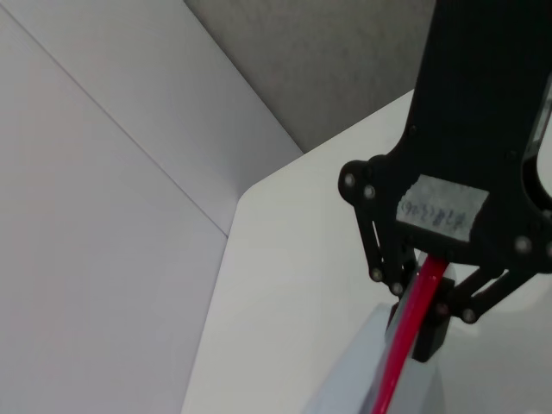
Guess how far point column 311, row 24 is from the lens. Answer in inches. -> around 29.4 inches
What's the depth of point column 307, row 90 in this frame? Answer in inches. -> around 31.8 inches
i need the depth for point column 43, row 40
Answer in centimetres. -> around 46.9 centimetres
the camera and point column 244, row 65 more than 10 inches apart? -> yes
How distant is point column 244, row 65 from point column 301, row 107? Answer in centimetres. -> around 11.0 centimetres
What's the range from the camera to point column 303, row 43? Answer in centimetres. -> around 76.4 centimetres
